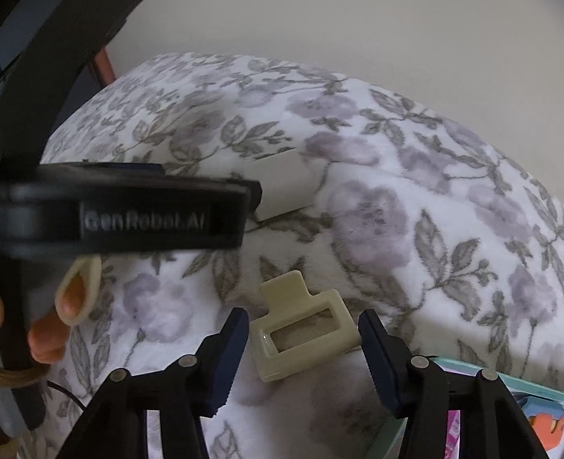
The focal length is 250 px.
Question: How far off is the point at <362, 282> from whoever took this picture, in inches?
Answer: 5.7

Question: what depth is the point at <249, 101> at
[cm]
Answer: 26.8

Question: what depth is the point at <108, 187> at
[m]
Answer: 0.054

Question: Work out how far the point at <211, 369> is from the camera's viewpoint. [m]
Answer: 0.070

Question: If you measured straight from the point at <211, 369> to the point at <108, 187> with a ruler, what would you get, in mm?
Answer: 63

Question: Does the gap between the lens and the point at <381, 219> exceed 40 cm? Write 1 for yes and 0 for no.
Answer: 0

